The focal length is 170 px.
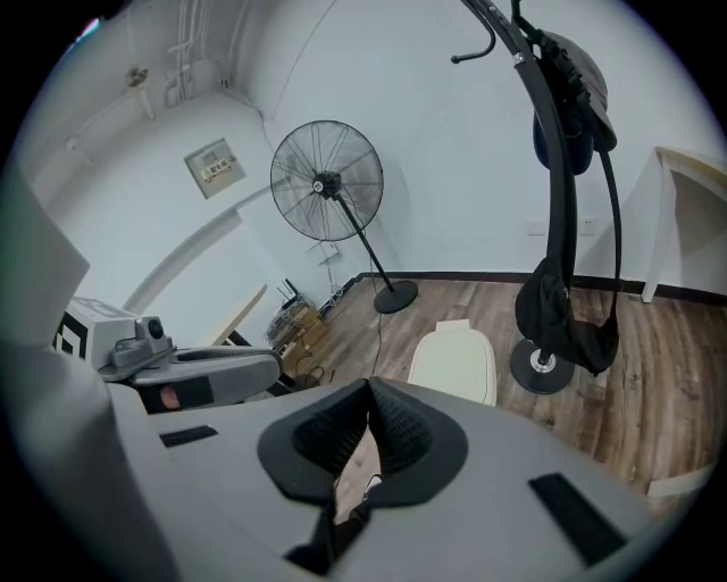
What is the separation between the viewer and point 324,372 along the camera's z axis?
1.280 metres

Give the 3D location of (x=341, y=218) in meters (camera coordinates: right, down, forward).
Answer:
(-0.187, -0.540, 1.230)

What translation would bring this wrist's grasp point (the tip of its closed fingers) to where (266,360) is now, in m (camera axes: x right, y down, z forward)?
(-0.071, 0.001, 0.013)

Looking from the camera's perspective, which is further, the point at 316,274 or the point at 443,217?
the point at 316,274

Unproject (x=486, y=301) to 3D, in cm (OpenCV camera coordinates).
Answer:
(79.0, 6.8, 101.1)

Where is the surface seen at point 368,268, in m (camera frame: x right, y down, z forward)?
(0.027, -0.291, 2.218)

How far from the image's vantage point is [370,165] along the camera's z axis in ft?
3.262

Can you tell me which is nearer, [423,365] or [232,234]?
[423,365]

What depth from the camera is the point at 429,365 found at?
455 millimetres

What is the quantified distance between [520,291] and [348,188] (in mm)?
1153

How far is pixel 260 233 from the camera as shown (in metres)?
1.651

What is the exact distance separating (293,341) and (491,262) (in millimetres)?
1841

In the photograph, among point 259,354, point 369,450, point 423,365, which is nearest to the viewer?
point 259,354

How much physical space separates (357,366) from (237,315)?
0.855 metres

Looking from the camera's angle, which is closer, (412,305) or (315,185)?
(315,185)

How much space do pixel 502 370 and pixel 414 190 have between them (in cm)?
119.1

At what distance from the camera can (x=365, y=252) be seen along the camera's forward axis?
80.94 inches

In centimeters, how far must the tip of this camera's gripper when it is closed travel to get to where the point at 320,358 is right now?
148.5

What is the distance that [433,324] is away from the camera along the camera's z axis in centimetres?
111.8

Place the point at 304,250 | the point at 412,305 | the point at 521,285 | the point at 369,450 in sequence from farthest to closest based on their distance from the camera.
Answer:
the point at 304,250, the point at 412,305, the point at 521,285, the point at 369,450

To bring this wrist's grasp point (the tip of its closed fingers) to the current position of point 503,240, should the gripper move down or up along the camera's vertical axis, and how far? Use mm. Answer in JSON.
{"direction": "up", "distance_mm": 366}

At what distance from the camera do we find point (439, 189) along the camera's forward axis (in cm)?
96.0

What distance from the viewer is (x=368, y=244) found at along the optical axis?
1.332m

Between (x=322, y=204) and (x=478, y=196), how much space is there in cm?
102.6

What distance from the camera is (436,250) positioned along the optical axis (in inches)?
50.76

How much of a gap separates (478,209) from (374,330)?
1133mm

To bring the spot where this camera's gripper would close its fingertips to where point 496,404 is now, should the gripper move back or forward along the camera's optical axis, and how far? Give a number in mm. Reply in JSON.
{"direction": "forward", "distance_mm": 454}
